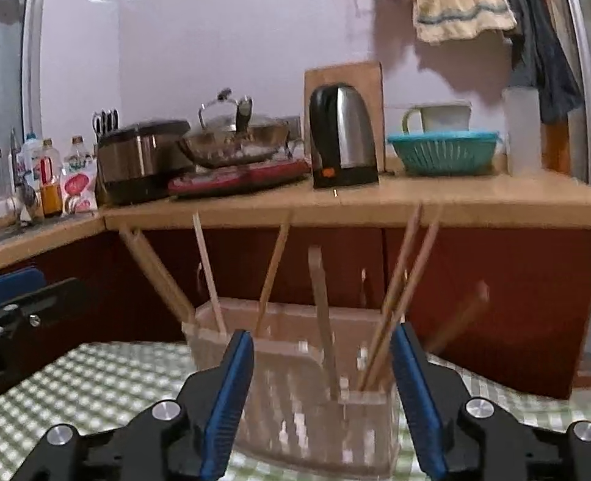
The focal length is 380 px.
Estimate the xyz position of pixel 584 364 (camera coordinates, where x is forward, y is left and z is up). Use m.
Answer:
(1.150, -1.191, -0.517)

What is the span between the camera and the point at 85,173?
1108 mm

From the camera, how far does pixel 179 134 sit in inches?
42.78

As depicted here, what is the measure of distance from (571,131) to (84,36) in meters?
1.953

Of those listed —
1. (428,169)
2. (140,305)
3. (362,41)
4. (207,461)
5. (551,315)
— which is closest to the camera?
(207,461)

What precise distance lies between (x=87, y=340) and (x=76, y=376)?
0.416m

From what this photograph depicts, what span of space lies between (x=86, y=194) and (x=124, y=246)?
13.45 inches

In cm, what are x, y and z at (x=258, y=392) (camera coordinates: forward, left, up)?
(29.0, 3.2, -12.4)

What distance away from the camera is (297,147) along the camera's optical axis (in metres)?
1.234

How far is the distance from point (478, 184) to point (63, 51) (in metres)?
1.631

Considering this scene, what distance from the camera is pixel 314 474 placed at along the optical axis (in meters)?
0.298

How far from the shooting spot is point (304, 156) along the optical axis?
1155mm

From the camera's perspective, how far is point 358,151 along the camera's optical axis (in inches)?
30.46

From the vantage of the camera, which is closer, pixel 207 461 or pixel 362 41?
pixel 207 461

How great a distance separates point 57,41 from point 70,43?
0.239 feet

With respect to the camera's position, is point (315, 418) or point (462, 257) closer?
point (315, 418)

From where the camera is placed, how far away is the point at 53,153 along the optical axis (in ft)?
3.584

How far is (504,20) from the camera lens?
757mm

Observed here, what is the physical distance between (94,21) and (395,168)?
1500 millimetres

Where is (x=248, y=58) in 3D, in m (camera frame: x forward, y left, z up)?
(1.229, 0.177, 0.649)

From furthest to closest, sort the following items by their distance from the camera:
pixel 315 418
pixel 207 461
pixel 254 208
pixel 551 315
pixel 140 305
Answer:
pixel 140 305
pixel 254 208
pixel 551 315
pixel 315 418
pixel 207 461

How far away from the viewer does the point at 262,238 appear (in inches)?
27.94

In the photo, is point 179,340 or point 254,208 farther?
point 179,340
